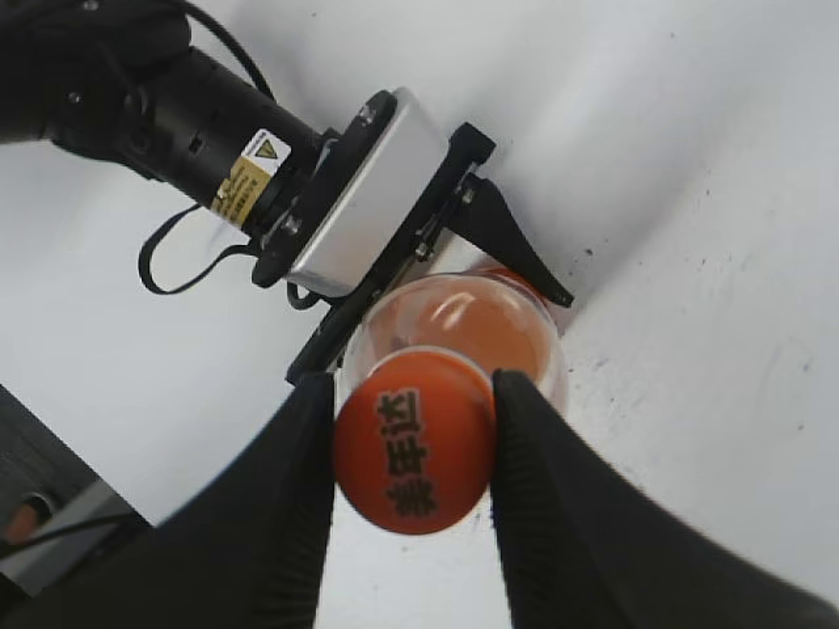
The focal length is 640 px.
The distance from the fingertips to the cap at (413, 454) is 0.013 meters.
